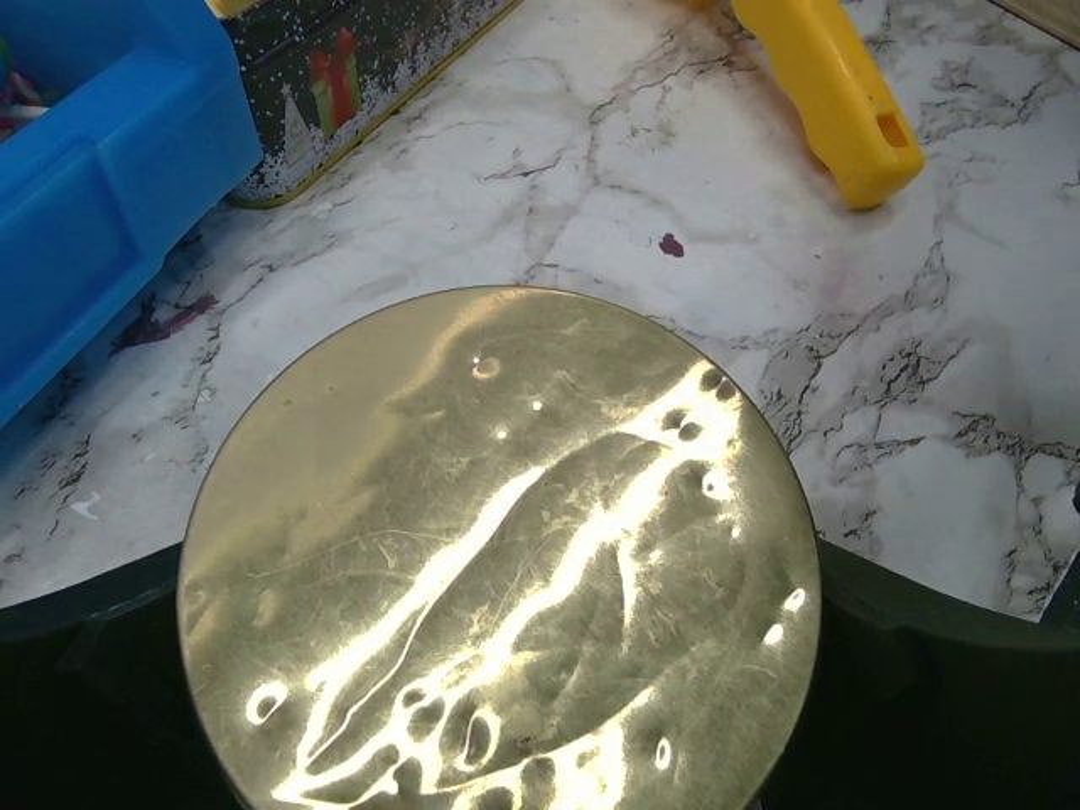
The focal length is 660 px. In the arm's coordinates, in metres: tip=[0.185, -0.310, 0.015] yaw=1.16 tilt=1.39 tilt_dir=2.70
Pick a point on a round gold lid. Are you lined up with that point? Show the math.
Round gold lid: pixel (500, 566)
Going straight down, the gripper lands at: (515, 497)
Gap right in the image ≈ -0.007 m
Gap up in the image ≈ -0.035 m
Image right, in the arm's axes = (cos(yaw), sin(yaw)) = (cos(1.16), sin(1.16)) = (0.399, 0.917)
Image up, in the arm's axes = (-sin(yaw), cos(yaw)) = (-0.917, 0.399)
Move = gap right · image right + gap up · image up = -0.007 · (0.399, 0.917) + (-0.035) · (-0.917, 0.399) = (0.029, -0.020) m
Target = tip + move = (0.185, -0.310) + (0.029, -0.020) = (0.214, -0.330) m
Distance to move = √(0.029² + (-0.020)²) = 0.035 m
Lined up (within 0.02 m)? 0.035 ≥ 0.02, so no
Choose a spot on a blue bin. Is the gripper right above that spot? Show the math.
Blue bin: pixel (147, 139)
Going straight down, the gripper lands at: (515, 497)
Gap right in the image ≈ -0.080 m
Gap up in the image ≈ 0.059 m
Image right, in the arm's axes = (cos(yaw), sin(yaw)) = (cos(1.16), sin(1.16)) = (0.399, 0.917)
Image up, in the arm's axes = (-sin(yaw), cos(yaw)) = (-0.917, 0.399)
Move = gap right · image right + gap up · image up = -0.080 · (0.399, 0.917) + 0.059 · (-0.917, 0.399) = (-0.086, -0.050) m
Target = tip + move = (0.185, -0.310) + (-0.086, -0.050) = (0.099, -0.360) m
Distance to move = √((-0.086)² + (-0.050)²) = 0.099 m
Lined up (within 0.02 m)? 0.099 ≥ 0.02, so no
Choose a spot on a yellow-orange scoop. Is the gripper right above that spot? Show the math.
Yellow-orange scoop: pixel (861, 135)
Going straight down, the gripper lands at: (515, 497)
Gap right in the image ≈ 0.108 m
Gap up in the image ≈ 0.125 m
Image right, in the arm's axes = (cos(yaw), sin(yaw)) = (cos(1.16), sin(1.16)) = (0.399, 0.917)
Image up, in the arm's axes = (-sin(yaw), cos(yaw)) = (-0.917, 0.399)
Move = gap right · image right + gap up · image up = 0.108 · (0.399, 0.917) + 0.125 · (-0.917, 0.399) = (-0.072, 0.149) m
Target = tip + move = (0.185, -0.310) + (-0.072, 0.149) = (0.113, -0.161) m
Distance to move = √((-0.072)² + 0.149²) = 0.165 m
Lined up (within 0.02 m)? 0.165 ≥ 0.02, so no
